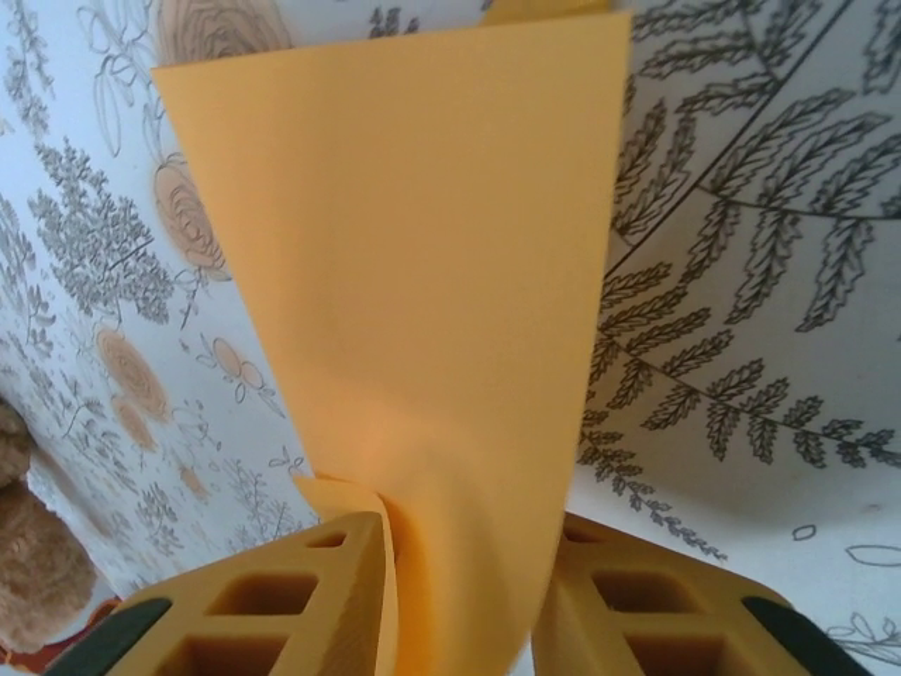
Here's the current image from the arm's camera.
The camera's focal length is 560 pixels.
For the paper at x=423, y=283, give the up-or-down offset from the gripper's boresight in the wrist image. I need it in inches.
=> 1.6 inches up
In the left-right direction, how far is the paper at x=423, y=283 from the fingers? I need it in inches.
=> 0.2 inches to the left
From the tips of the fingers, how far forward along the approach axis is the paper at x=423, y=283? I need it in inches.
=> roughly 0.4 inches
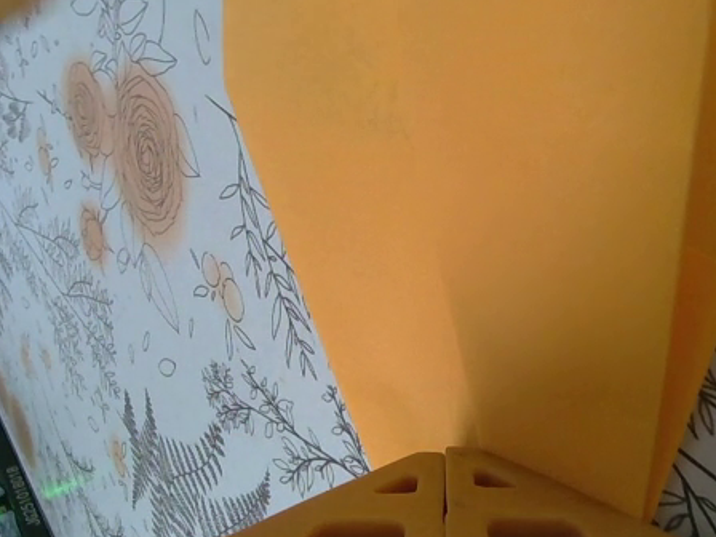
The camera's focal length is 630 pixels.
For the folded sheet at x=537, y=159, give the up-or-down offset from the gripper's boresight in the wrist image. I need it in inches.
=> 1.9 inches up
In the left-right direction, how far is the folded sheet at x=537, y=159 from the fingers? I need it in inches.
=> 0.4 inches to the right
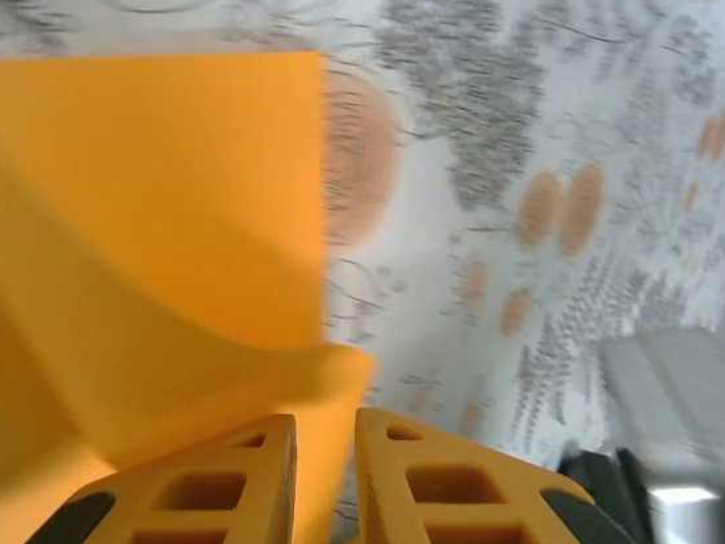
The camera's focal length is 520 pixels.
For the paper at x=164, y=258, give the up-or-down offset from the gripper's boresight in the wrist image. I need it in inches.
=> 1.2 inches up
In the left-right direction, how far is the paper at x=164, y=258 from the fingers? I need it in inches.
=> 1.1 inches to the left
